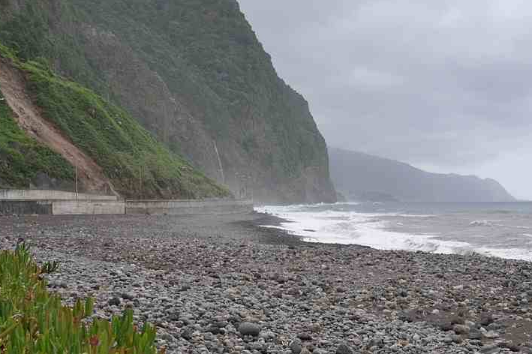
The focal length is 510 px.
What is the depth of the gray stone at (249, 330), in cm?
663.1
